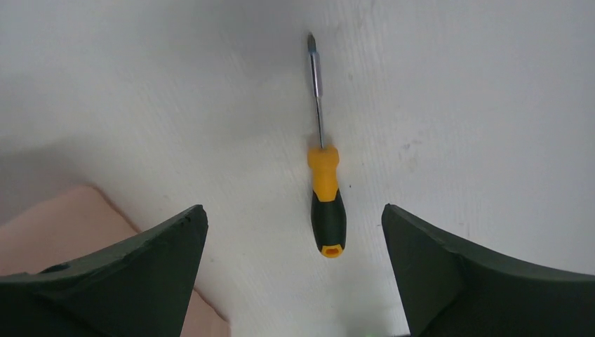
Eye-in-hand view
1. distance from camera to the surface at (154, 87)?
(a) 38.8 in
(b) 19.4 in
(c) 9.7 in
c
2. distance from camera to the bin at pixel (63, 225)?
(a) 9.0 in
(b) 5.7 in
a
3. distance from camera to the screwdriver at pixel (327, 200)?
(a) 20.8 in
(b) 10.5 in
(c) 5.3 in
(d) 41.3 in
b
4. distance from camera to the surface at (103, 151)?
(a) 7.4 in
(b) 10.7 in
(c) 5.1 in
b
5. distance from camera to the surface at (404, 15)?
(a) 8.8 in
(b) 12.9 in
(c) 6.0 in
a
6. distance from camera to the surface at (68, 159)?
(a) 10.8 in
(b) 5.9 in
a
